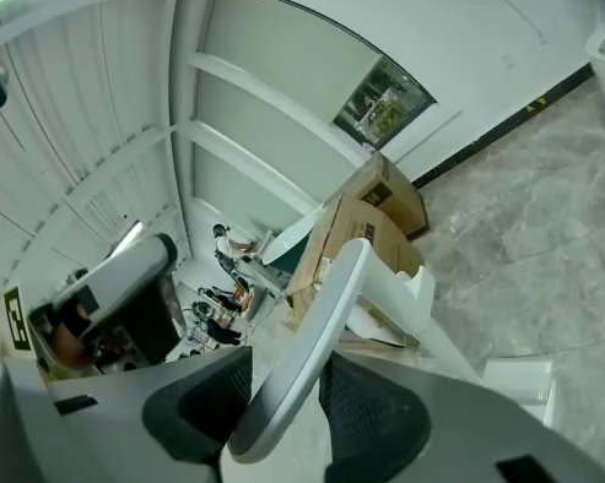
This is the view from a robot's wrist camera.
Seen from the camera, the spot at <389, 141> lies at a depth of 1.58 metres.
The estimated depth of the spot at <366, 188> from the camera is 1.10 metres.
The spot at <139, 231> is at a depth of 2.20 metres.
